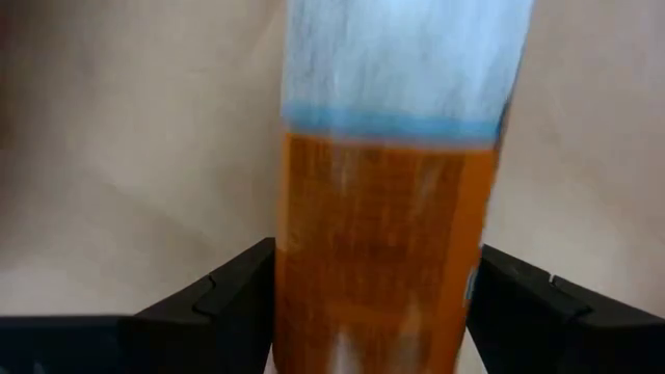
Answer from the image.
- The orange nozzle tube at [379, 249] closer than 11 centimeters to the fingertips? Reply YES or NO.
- YES
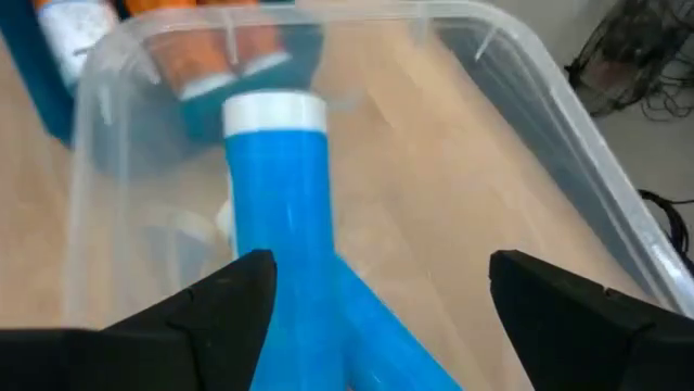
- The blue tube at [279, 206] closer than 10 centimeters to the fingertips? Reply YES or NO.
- YES
